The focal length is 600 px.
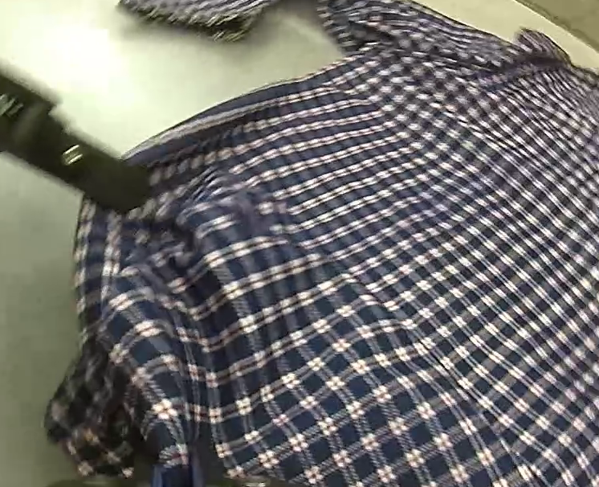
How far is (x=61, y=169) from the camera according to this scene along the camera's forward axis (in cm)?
20.4

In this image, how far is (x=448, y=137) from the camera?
410mm

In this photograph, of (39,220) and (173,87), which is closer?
(39,220)

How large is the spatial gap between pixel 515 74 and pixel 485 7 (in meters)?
0.229

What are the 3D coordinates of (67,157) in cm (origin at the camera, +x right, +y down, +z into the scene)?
(-8.3, -3.3, 20.4)

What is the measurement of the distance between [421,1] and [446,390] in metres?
0.511

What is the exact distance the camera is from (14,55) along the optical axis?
1.397ft

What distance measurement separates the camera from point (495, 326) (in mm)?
298

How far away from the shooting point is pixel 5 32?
1.492ft

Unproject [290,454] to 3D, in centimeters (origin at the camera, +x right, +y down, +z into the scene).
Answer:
(-0.2, 8.2, 22.6)

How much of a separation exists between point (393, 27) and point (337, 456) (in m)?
0.375

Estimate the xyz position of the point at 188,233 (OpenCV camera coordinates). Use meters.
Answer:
(-0.052, -0.005, 0.280)

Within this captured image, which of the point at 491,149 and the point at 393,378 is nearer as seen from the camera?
the point at 393,378

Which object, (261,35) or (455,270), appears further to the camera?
(261,35)

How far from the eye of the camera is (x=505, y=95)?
463 millimetres

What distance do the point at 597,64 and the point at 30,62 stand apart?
583 millimetres

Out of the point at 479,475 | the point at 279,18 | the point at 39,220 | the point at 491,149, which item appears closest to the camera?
the point at 479,475

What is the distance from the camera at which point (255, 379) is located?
0.810 feet

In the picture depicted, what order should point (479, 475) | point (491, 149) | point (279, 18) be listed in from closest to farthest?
1. point (479, 475)
2. point (491, 149)
3. point (279, 18)

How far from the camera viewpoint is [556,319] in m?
0.311

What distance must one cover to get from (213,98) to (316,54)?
0.117m

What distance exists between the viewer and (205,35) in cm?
47.6

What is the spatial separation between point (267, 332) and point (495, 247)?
0.156 m
